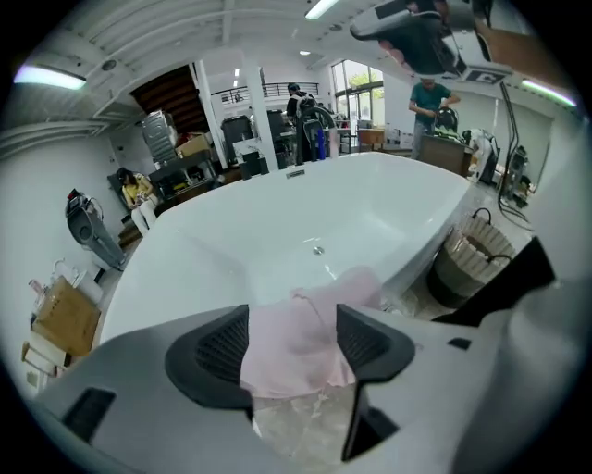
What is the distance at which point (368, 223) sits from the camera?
3.229 ft

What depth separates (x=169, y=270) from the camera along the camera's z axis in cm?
43.3

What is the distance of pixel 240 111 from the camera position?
5327 mm

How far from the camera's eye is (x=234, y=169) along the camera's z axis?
2.63 meters

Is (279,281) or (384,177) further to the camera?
(384,177)

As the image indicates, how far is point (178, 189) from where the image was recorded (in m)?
2.15

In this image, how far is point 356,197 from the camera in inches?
38.12

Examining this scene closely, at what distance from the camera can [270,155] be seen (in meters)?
2.60

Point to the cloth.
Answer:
(297, 348)

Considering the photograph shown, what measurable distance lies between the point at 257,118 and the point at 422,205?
2.88 meters

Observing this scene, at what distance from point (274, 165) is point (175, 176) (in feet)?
6.59

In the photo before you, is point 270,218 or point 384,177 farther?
point 384,177

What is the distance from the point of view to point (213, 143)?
246.7 cm

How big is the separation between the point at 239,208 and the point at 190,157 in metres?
2.05

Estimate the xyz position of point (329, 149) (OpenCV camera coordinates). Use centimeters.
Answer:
(22.1, -55.0, 77.8)

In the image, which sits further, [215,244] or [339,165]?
[339,165]

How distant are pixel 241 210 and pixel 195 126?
4355mm

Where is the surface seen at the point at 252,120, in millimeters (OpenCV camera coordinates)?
(-907, -2567, 2490)
